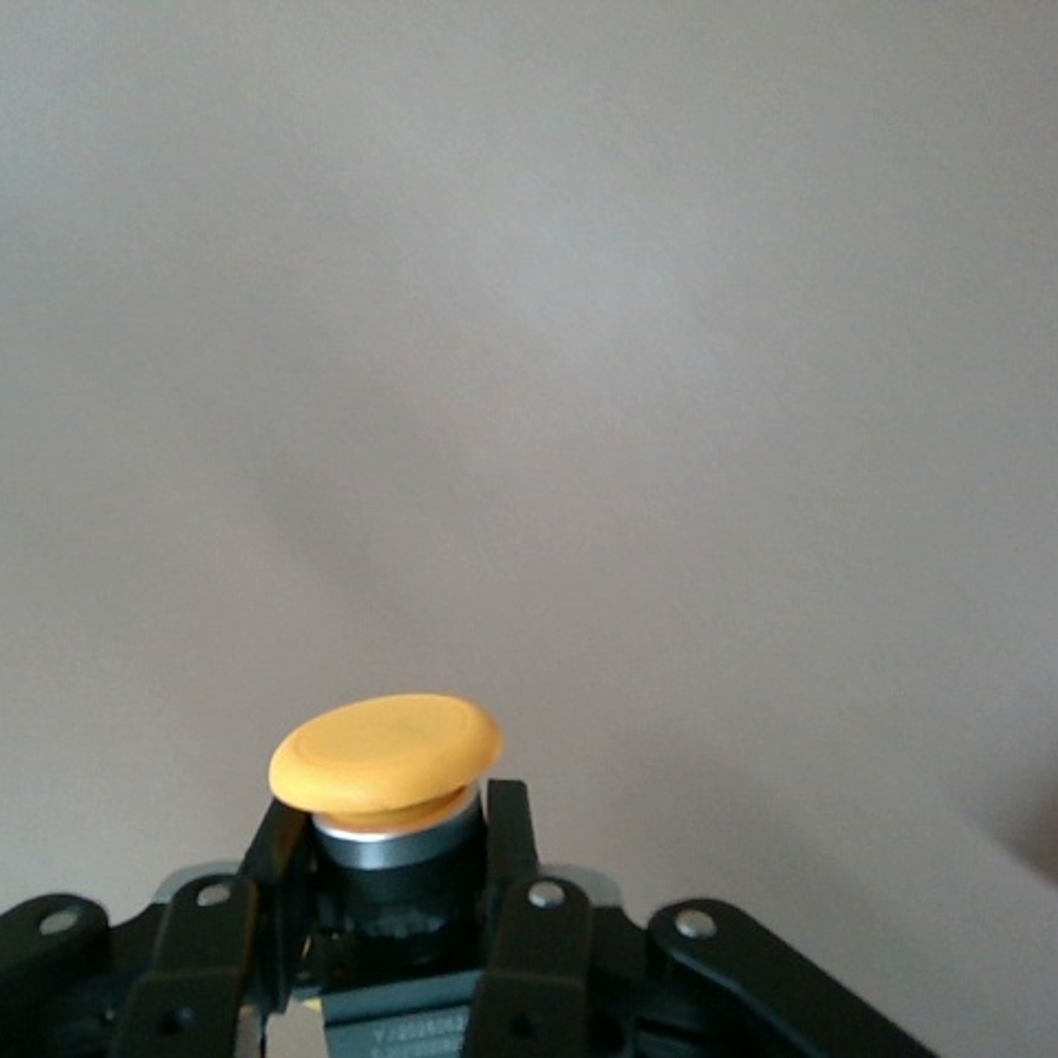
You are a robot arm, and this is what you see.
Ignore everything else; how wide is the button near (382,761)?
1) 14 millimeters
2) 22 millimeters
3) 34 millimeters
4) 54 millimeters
3
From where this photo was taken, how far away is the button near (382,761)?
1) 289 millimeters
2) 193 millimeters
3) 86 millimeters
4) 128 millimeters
4
